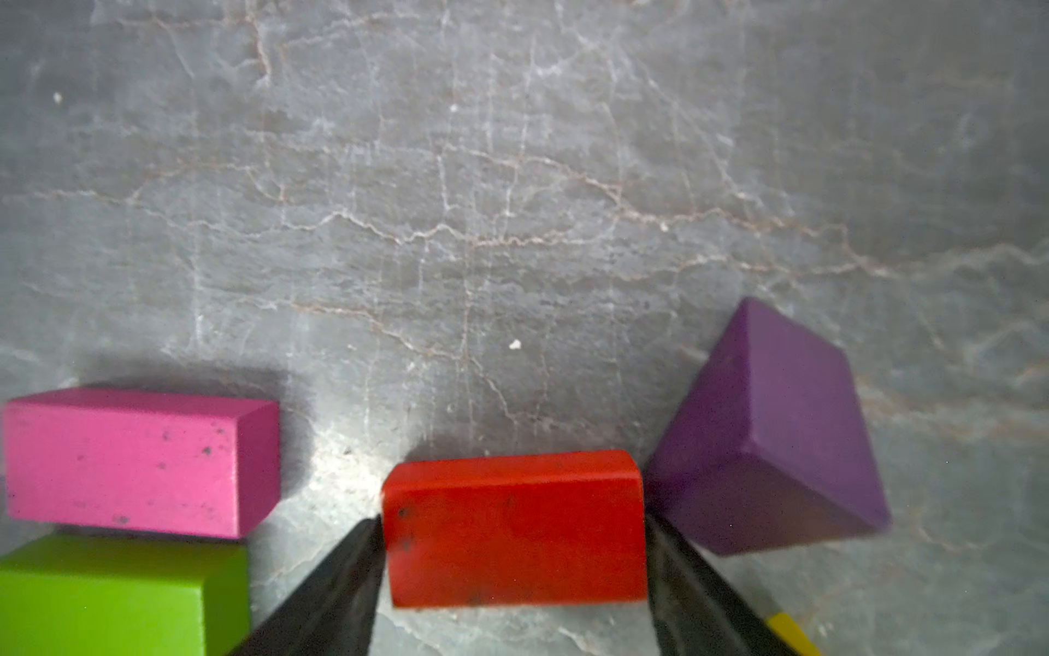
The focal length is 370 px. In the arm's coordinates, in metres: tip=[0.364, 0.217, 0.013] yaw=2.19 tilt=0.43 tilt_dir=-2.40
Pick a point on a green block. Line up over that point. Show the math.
Green block: at (93, 595)
Where the gripper would land: (515, 536)
Error right in the picture ≈ -0.106 m
Error up in the picture ≈ -0.013 m
Picture right, in the arm's axes = (cos(yaw), sin(yaw)) = (cos(2.19), sin(2.19)) = (-0.580, 0.814)
Picture up, in the arm's axes = (-sin(yaw), cos(yaw)) = (-0.814, -0.580)
Move = error right × picture right + error up × picture up = -0.106 × (-0.580, 0.814) + (-0.013) × (-0.814, -0.580) = (0.072, -0.079) m
Goal = tip + move = (0.364, 0.217) + (0.072, -0.079) = (0.436, 0.138) m
Distance to move = √(0.072² + (-0.079)²) = 0.107 m
Lined up to begin with (within 0.02 m)? 0.107 ≥ 0.02, so no
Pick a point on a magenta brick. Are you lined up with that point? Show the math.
Magenta brick: at (143, 461)
Where the gripper would land: (515, 536)
Error right in the picture ≈ -0.089 m
Error up in the picture ≈ 0.019 m
Picture right, in the arm's axes = (cos(yaw), sin(yaw)) = (cos(2.19), sin(2.19)) = (-0.580, 0.814)
Picture up, in the arm's axes = (-sin(yaw), cos(yaw)) = (-0.814, -0.580)
Move = error right × picture right + error up × picture up = -0.089 × (-0.580, 0.814) + 0.019 × (-0.814, -0.580) = (0.036, -0.083) m
Goal = tip + move = (0.364, 0.217) + (0.036, -0.083) = (0.400, 0.134) m
Distance to move = √(0.036² + (-0.083)²) = 0.090 m
Lined up (within 0.02 m)? 0.090 ≥ 0.02, so no
